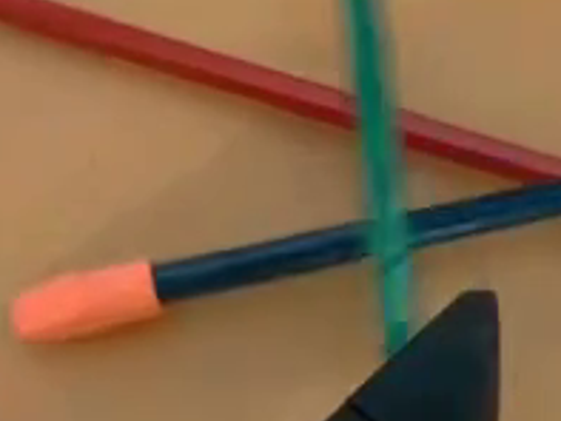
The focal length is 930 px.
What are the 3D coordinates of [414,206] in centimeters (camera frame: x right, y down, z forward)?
(2.7, -0.1, 18.0)

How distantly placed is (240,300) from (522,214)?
0.179ft

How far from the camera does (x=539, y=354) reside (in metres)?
0.166

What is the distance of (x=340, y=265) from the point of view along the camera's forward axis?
6.84 inches

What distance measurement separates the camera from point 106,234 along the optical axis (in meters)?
0.182

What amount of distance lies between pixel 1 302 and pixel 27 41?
56 mm

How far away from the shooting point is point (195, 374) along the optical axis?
16.9 centimetres

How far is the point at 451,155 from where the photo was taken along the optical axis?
18.3 centimetres

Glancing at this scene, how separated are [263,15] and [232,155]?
34 mm

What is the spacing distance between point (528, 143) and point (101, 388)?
9.3cm

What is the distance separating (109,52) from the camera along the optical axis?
198 mm

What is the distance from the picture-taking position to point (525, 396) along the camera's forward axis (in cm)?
16.3

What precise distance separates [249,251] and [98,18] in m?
0.063

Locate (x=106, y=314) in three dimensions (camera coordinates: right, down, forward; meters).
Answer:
(-0.029, 0.018, 0.170)

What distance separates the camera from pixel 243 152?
18.8 centimetres

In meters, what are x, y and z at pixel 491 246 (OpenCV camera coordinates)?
(0.041, 0.007, 0.176)

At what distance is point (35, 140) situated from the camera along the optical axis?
192 millimetres
